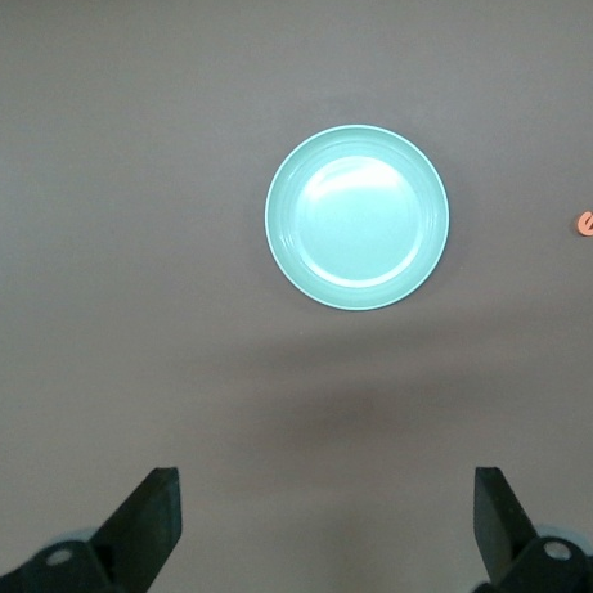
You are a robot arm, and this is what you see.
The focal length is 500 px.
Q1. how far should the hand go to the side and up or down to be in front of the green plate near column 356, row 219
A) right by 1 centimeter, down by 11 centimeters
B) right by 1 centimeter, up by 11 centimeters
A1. B

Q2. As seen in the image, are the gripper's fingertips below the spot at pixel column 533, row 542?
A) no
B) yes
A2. A

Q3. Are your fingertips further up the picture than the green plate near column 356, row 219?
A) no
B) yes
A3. A

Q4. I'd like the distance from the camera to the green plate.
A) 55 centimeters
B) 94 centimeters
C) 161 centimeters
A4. A

